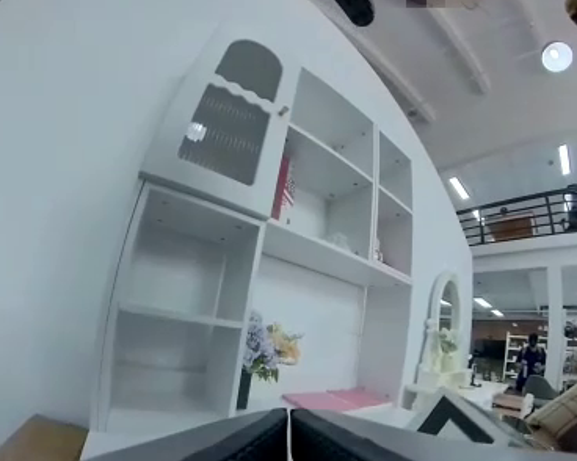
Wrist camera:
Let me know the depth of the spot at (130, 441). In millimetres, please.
257
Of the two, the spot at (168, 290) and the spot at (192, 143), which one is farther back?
spot at (168, 290)
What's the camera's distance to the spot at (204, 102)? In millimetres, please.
548
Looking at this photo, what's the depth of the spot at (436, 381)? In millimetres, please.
1068
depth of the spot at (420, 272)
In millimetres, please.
1453
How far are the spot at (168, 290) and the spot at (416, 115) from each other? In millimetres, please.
6656
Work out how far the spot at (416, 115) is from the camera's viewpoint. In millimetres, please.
5435
